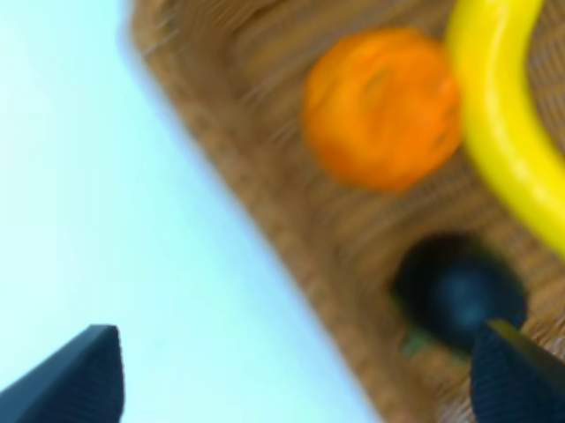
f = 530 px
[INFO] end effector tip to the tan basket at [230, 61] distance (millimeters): 189
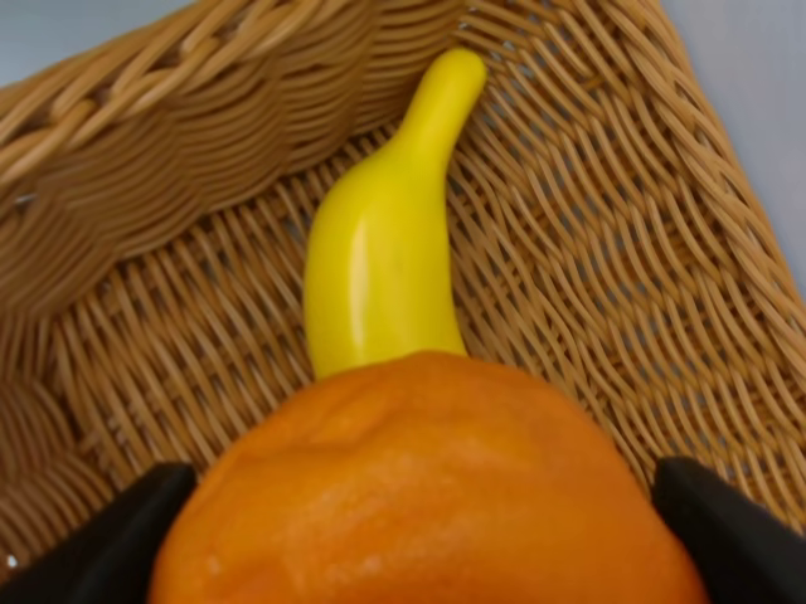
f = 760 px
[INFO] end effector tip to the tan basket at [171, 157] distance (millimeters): 94
